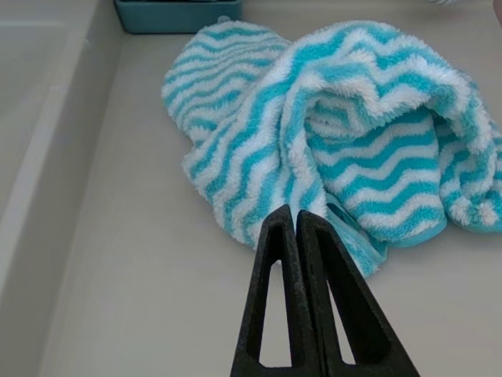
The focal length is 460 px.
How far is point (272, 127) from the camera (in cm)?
26.3
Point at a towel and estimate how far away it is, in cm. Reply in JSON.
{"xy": [338, 124], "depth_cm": 27.4}
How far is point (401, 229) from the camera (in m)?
0.287
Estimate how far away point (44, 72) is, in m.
0.371
